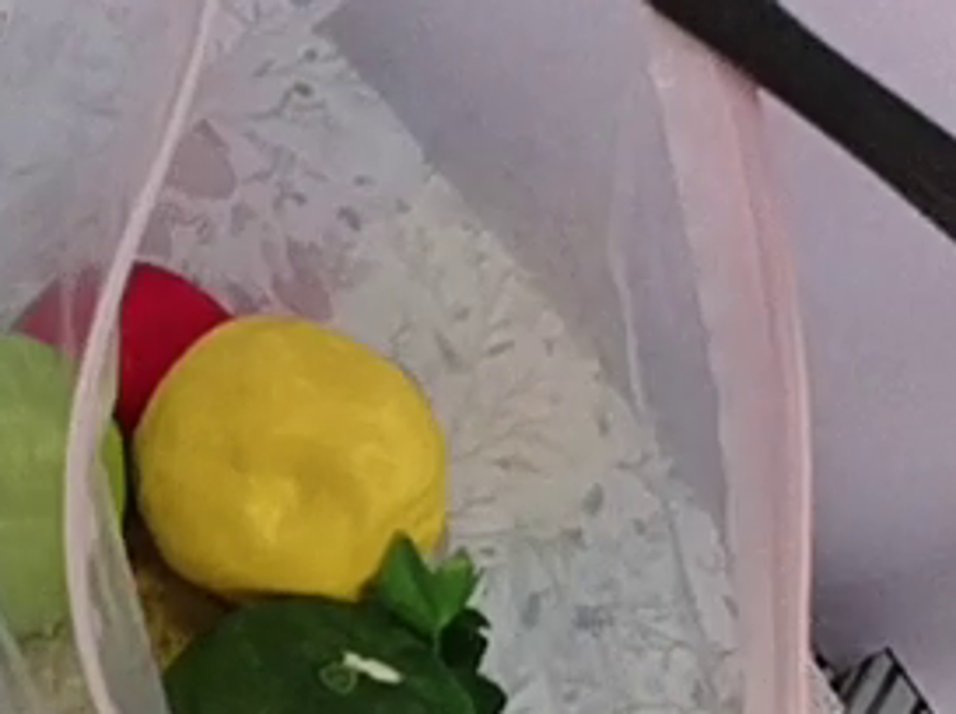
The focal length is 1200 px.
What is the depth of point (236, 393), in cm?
26.2
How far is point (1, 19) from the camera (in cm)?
57.4
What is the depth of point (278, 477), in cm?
26.0
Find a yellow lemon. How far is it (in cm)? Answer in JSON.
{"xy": [288, 449], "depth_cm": 26.0}
